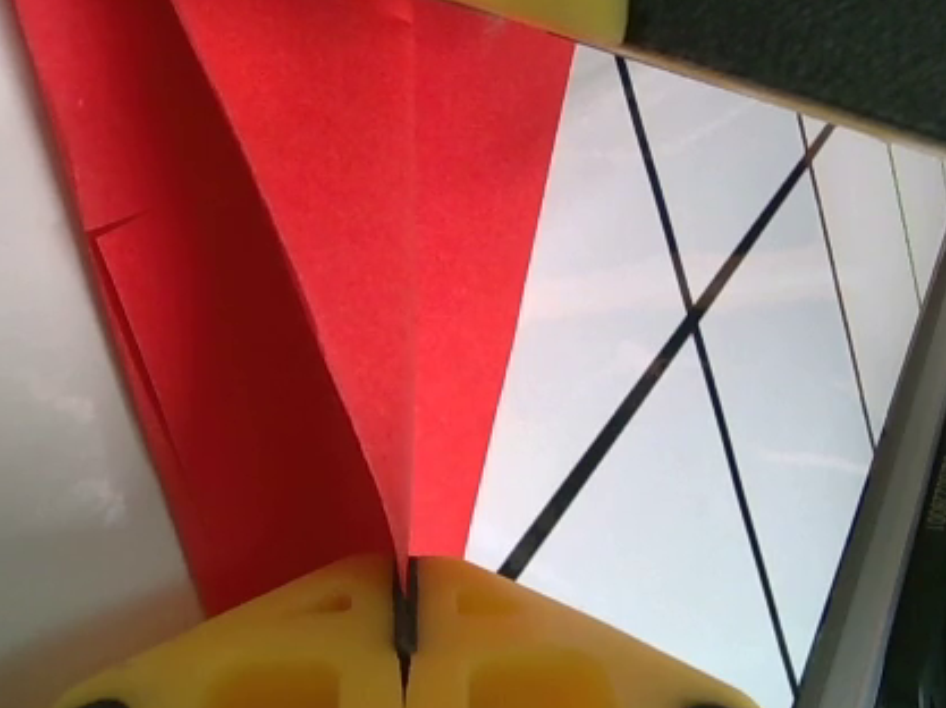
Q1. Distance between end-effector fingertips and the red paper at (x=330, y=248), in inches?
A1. 1.5 inches.

